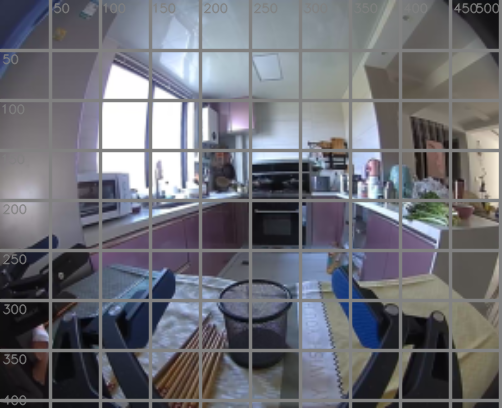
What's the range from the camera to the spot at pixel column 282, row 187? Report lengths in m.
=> 2.53 m.
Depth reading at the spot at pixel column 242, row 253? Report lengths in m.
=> 2.52 m.
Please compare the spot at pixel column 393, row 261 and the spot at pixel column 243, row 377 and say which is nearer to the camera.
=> The spot at pixel column 243, row 377.
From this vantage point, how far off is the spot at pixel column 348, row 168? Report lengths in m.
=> 2.46 m.
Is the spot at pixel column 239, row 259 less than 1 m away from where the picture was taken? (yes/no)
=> No.
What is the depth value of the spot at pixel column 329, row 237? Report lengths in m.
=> 2.32 m.
